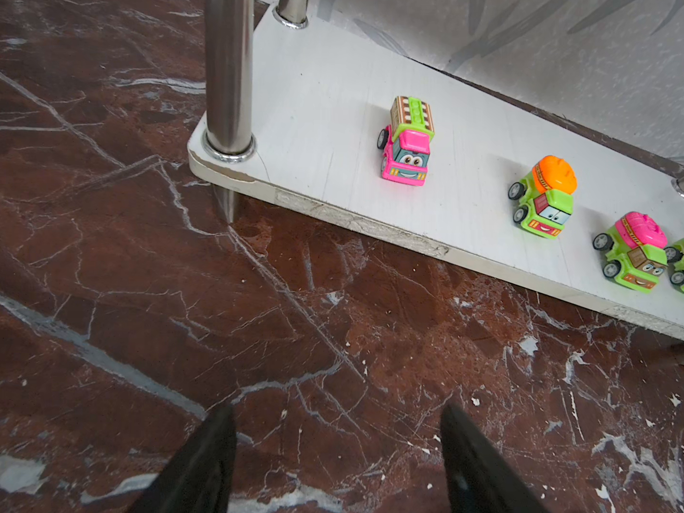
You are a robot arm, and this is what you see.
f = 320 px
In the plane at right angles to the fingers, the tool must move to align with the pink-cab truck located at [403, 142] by 4.1 cm to the right and 4.8 cm up.
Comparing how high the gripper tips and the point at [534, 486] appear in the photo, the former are higher.
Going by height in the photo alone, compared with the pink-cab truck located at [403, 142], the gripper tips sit lower.
